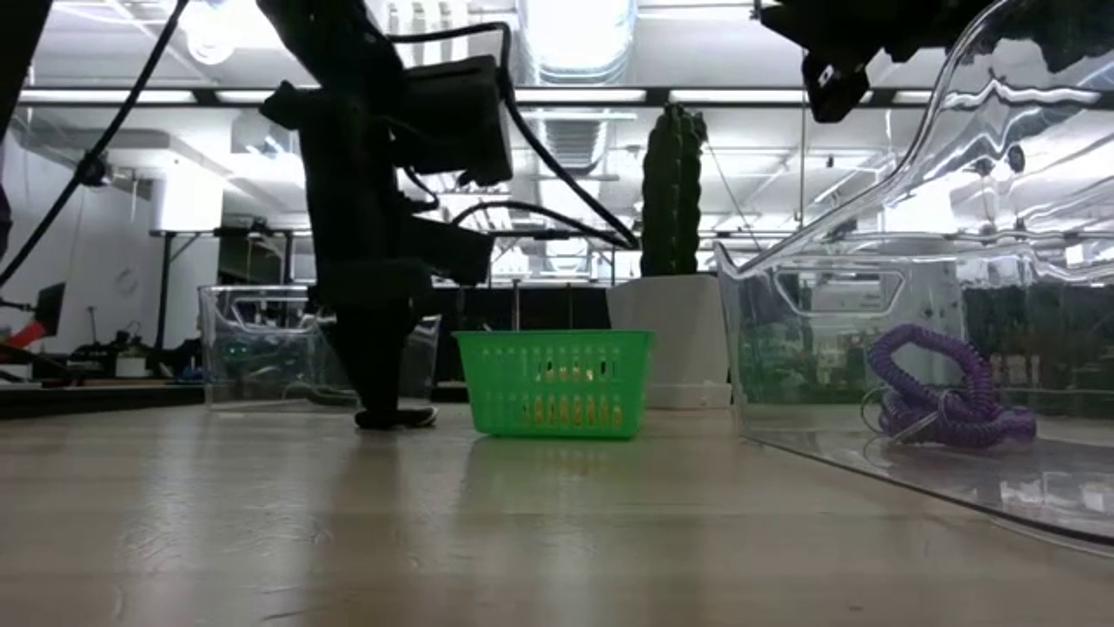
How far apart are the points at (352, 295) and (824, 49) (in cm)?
34.3
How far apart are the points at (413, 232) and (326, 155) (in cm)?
6.7
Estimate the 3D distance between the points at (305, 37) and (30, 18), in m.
0.23
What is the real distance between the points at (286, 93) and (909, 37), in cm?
40.1
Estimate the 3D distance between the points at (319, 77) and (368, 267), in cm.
17.3
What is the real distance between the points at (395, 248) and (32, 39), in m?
0.32
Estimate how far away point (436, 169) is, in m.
0.36
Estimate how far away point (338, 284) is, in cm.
27.4
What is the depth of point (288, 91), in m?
0.35
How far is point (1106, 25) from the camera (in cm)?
36.9
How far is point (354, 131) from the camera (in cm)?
34.0
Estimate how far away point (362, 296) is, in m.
0.28
